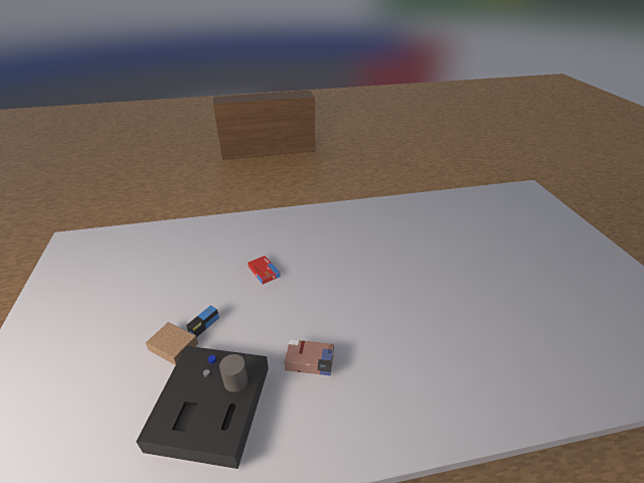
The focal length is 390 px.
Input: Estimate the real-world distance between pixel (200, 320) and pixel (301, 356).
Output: approximately 10 inches
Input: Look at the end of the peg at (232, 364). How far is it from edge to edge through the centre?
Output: approximately 2 inches
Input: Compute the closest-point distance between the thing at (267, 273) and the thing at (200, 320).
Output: approximately 6 inches
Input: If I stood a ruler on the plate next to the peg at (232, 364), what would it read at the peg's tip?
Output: approximately 2 inches
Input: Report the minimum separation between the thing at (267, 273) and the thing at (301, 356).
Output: approximately 9 inches
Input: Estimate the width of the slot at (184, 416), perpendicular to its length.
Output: approximately 1 inch
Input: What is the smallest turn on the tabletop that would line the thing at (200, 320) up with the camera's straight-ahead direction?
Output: approximately 35°
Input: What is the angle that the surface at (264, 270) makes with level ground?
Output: approximately 0°
